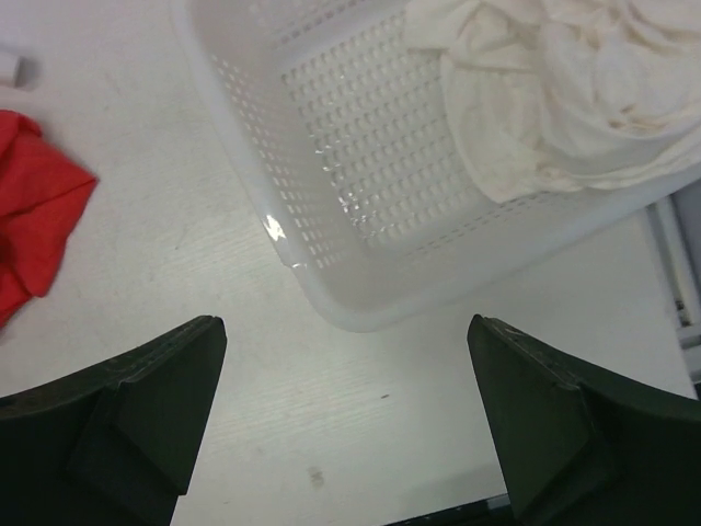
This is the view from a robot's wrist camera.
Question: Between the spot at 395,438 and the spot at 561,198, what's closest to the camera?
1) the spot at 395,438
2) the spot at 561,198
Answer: 2

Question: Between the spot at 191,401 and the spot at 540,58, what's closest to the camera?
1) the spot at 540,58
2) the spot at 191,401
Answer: 2

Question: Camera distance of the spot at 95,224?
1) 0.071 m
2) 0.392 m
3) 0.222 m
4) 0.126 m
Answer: 2

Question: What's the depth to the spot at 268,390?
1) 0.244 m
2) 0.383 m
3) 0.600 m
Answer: 2

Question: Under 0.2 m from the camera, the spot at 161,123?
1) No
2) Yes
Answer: 1

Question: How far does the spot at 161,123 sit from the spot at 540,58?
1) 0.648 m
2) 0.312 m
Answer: 2

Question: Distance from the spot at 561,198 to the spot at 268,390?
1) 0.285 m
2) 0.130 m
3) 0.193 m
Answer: 1

